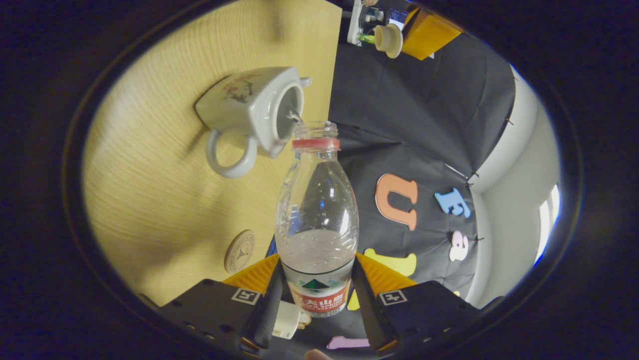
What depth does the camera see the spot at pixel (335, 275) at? 10.4 cm
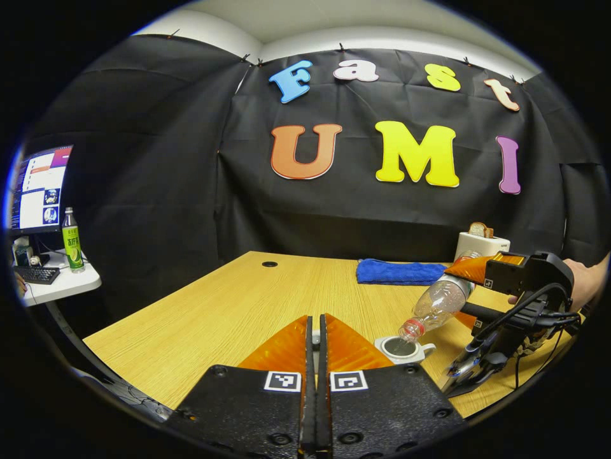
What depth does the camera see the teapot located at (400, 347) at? 17.3 cm
